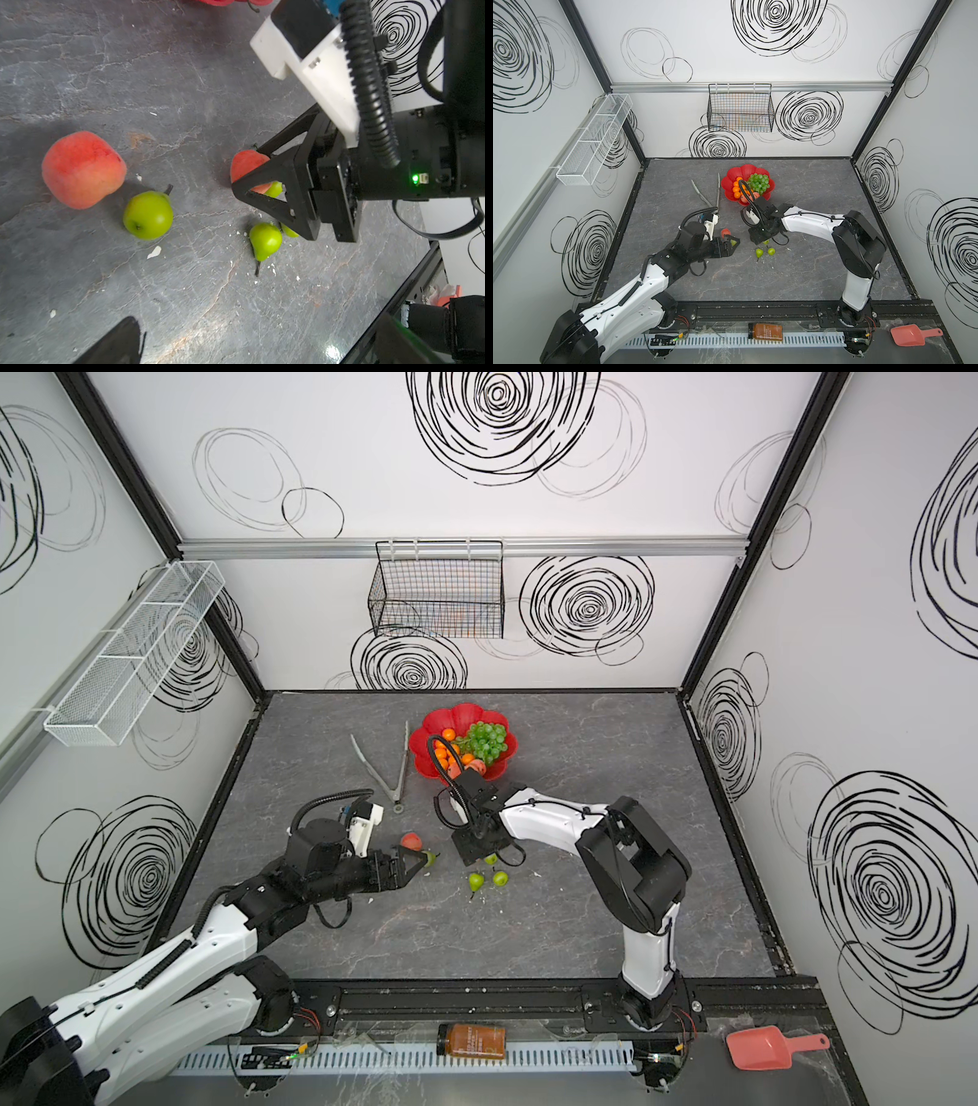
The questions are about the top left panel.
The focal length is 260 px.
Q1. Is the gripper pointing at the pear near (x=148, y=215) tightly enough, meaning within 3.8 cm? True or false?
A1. False

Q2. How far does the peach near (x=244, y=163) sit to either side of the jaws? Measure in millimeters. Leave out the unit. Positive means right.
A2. -11

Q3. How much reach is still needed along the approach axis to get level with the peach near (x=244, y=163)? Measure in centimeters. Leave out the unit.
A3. 15.3

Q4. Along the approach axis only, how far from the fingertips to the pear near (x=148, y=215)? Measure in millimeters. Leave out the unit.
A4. 81

